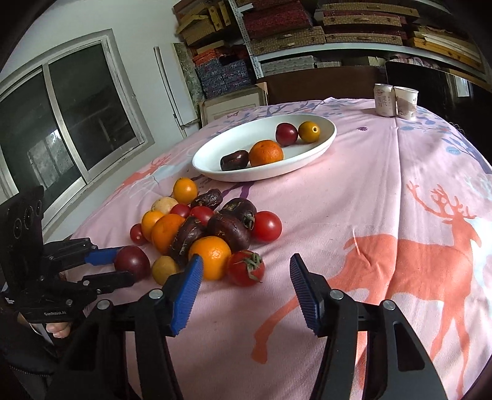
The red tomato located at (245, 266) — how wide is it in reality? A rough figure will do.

The breadth of the red tomato located at (245, 266) is about 3 cm.

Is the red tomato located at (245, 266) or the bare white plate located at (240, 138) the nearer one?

In the comparison between the red tomato located at (245, 266) and the bare white plate located at (240, 138), the closer to the camera is the red tomato.

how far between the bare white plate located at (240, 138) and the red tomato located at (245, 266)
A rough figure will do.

The bare white plate located at (240, 138) and the red tomato located at (245, 266) sit about 34 cm from each other.

